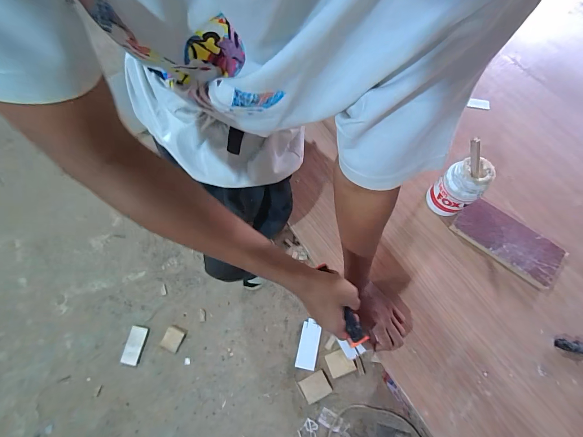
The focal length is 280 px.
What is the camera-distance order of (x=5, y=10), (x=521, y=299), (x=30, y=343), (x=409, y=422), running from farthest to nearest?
(x=30, y=343) → (x=409, y=422) → (x=521, y=299) → (x=5, y=10)

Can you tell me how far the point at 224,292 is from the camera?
130.4 centimetres

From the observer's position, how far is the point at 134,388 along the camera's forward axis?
1.165 metres

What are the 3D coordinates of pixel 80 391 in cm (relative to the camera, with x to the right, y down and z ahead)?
(-86.1, 70.9, 115.1)

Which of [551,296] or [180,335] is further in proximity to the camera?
[180,335]

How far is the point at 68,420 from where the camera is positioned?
110.6 centimetres

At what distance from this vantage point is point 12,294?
1304 mm

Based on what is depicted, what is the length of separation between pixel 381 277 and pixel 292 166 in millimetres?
284

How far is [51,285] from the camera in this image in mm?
1321

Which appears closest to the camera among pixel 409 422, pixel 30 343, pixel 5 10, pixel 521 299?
pixel 5 10

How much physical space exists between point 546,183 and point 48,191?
7.355 ft

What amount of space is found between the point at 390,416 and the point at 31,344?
1542 millimetres

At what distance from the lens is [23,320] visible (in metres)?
1.261

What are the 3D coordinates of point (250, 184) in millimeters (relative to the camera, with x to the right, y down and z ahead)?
(-70, -57, 479)

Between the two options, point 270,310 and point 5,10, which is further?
point 270,310

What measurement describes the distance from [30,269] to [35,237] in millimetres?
193

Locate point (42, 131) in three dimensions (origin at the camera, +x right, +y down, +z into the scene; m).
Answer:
(-0.199, -0.069, 0.225)

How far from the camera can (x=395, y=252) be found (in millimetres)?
599

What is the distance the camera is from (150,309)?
4.187 feet

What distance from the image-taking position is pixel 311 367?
1.156 metres

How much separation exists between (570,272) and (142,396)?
145.6 cm

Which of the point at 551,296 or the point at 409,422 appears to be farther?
the point at 409,422

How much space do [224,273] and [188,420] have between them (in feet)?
2.386
